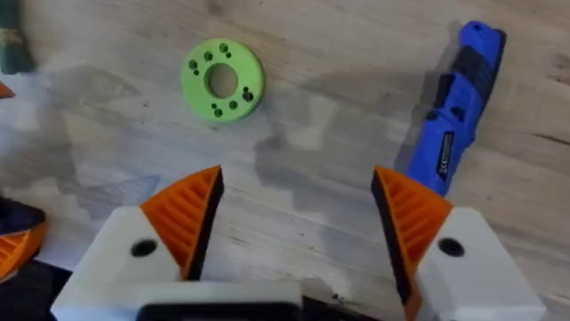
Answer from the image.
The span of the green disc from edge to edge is nine centimetres.
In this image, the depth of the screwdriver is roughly thirty-four centimetres.
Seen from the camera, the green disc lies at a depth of thirty-seven centimetres.
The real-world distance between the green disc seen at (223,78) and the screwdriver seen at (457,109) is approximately twenty-five centimetres.
